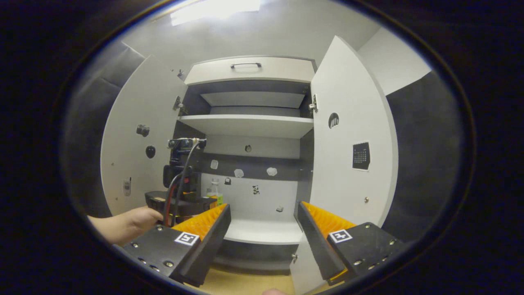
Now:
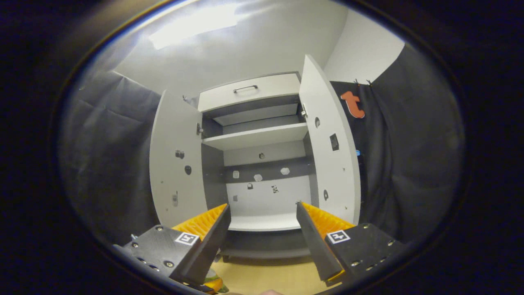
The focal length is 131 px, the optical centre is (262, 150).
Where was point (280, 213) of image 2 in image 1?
[258, 219]
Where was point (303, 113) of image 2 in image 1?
[312, 106]
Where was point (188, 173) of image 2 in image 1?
[150, 155]
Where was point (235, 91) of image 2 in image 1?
[233, 66]
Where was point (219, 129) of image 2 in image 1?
[205, 108]
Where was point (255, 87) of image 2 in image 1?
[258, 65]
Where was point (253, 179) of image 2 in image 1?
[232, 174]
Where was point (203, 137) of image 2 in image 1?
[181, 113]
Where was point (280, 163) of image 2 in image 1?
[268, 161]
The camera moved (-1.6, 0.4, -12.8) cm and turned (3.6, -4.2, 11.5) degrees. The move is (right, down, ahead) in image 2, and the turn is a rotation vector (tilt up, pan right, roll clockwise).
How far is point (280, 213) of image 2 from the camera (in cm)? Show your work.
In image 1: (258, 219)
Lens distortion: too large to triangulate
Depth ≈ 69.0 cm
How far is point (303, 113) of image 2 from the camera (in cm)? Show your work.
In image 1: (312, 106)
Lens distortion: too large to triangulate
Depth ≈ 49.3 cm
